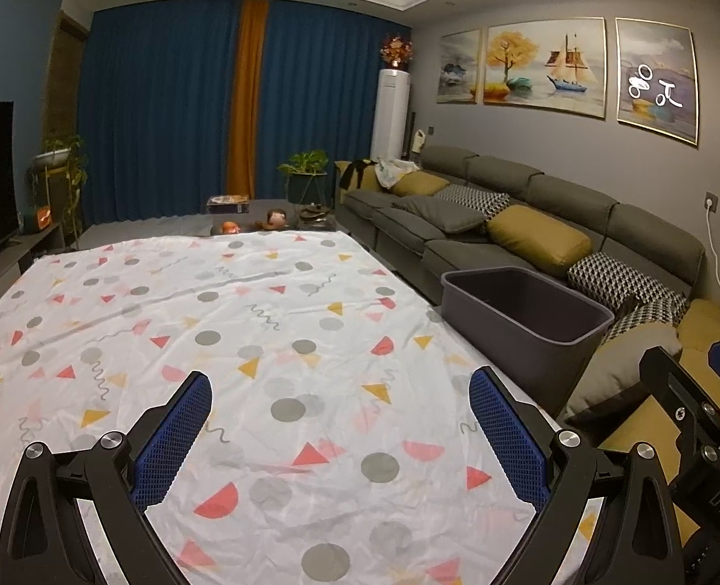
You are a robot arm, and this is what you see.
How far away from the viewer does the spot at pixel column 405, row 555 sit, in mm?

approximately 167 millimeters

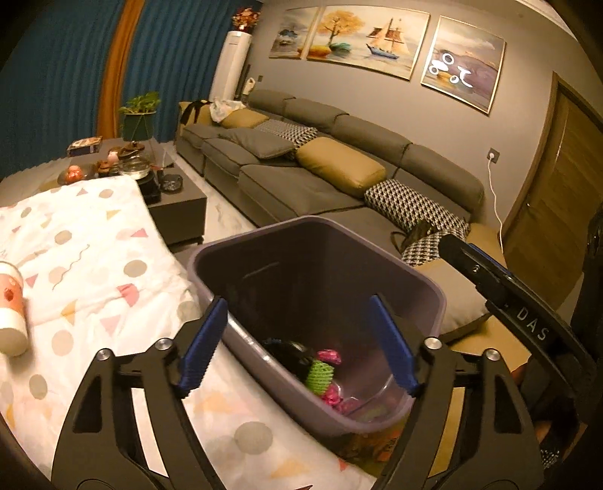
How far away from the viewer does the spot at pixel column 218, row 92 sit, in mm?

approximately 2499 millimeters

